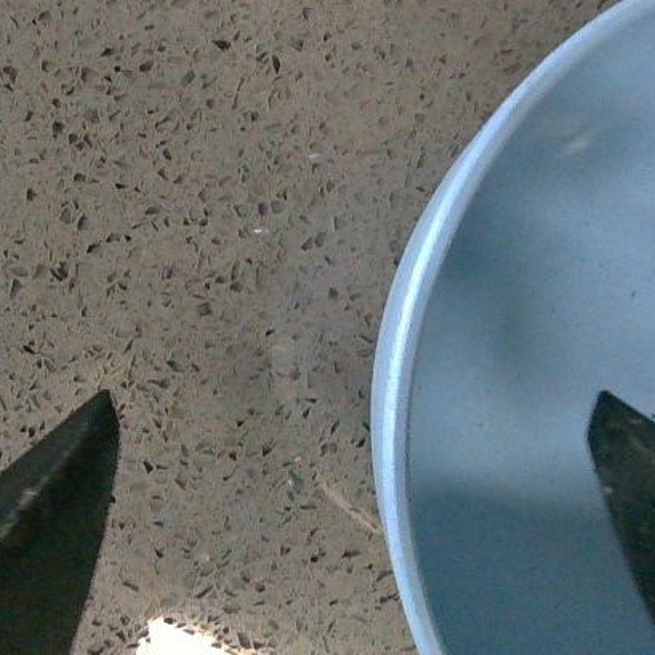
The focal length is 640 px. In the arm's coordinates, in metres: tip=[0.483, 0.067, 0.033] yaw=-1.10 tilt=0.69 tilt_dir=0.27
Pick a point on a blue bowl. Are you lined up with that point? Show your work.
Blue bowl: at (606, 245)
Going straight down, the gripper lands at: (343, 414)
Error right in the picture ≈ 0.063 m
Error up in the picture ≈ 0.035 m
Picture right, in the arm's axes = (cos(yaw), sin(yaw)) = (cos(-1.10), sin(-1.10)) = (0.454, -0.891)
Picture up, in the arm's axes = (-sin(yaw), cos(yaw)) = (0.891, 0.454)
Move = error right × picture right + error up × picture up = 0.063 × (0.454, -0.891) + 0.035 × (0.891, 0.454) = (0.060, -0.040) m
New position = tip + move = (0.483, 0.067) + (0.060, -0.040) = (0.543, 0.027) m
Length of the move = √(0.060² + (-0.040)²) = 0.072 m
Lined up (within 0.02 m)? 0.072 ≥ 0.02, so no
